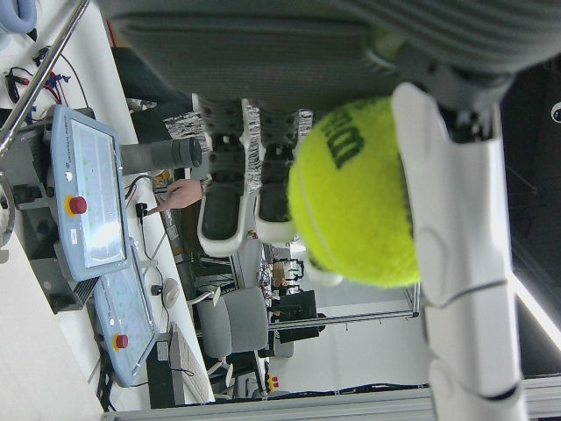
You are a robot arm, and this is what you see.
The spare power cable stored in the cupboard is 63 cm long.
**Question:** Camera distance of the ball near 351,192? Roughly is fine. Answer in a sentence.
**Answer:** The ball near 351,192 sits 4 inches from the camera.

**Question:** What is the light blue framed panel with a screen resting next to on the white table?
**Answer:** It is next to another light blue framed panel with a red button.

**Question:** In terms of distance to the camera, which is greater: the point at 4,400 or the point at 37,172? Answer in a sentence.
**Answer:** Of the two, the point at 4,400 and the point at 37,172, the farther is the point at 37,172.

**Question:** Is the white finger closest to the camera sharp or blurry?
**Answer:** Blurry, out of focus

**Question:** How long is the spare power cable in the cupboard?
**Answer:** 63 cm

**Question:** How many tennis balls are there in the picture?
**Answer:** One

